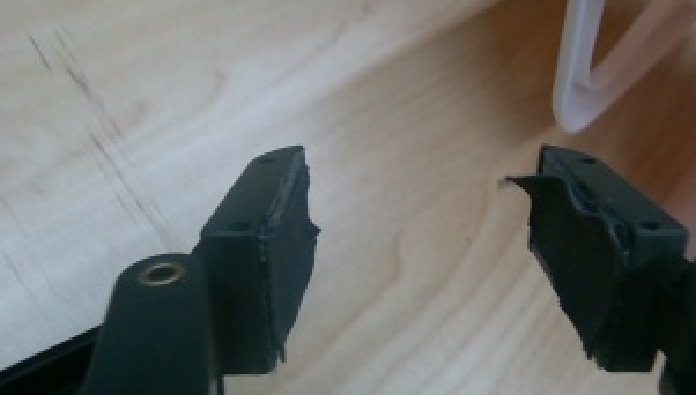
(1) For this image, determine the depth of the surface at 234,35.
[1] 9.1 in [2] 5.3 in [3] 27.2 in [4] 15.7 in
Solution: [1] 9.1 in
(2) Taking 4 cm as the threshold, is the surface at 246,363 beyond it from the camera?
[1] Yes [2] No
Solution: [1] Yes
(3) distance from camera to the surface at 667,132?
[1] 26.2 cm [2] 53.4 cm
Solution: [1] 26.2 cm
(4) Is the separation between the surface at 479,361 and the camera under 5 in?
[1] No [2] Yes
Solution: [1] No
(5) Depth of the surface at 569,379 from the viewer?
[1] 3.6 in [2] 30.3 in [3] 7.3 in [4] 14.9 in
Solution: [3] 7.3 in
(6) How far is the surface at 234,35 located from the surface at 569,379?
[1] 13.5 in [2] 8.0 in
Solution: [2] 8.0 in
